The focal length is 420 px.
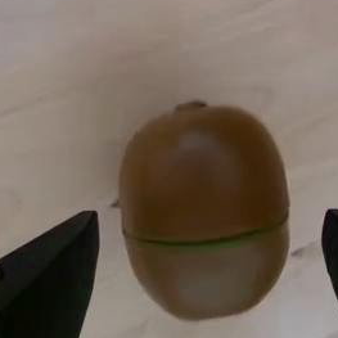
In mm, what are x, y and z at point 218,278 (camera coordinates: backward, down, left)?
(-113, 29, -13)

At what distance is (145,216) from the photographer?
0.114 m

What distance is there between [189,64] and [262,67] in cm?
2.6

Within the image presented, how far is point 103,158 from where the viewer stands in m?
0.145

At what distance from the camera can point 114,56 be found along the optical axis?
136 millimetres

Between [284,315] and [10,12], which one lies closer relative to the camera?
[10,12]

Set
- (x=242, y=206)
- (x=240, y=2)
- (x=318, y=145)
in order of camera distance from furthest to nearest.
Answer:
(x=318, y=145)
(x=240, y=2)
(x=242, y=206)

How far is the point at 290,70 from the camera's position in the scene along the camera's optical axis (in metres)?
0.148

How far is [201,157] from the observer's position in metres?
0.111

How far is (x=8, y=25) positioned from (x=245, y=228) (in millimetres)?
94

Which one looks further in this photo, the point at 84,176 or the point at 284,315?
the point at 284,315

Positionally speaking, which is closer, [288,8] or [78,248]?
[78,248]

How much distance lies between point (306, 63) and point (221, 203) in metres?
0.070

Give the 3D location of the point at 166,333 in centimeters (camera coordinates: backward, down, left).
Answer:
(-17.0, 6.6, 0.1)

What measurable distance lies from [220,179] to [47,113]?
0.209 ft

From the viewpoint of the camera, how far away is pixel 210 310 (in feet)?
0.382

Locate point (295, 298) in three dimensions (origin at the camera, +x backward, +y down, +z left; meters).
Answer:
(-0.176, 0.054, -0.053)

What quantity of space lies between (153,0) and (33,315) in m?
0.104

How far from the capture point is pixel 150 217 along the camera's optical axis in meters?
0.113

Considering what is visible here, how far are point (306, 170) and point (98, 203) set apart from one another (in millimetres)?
79

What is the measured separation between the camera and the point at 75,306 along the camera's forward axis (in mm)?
86

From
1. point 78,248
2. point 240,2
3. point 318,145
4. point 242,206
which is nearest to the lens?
point 78,248

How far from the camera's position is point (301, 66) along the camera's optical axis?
0.148 m
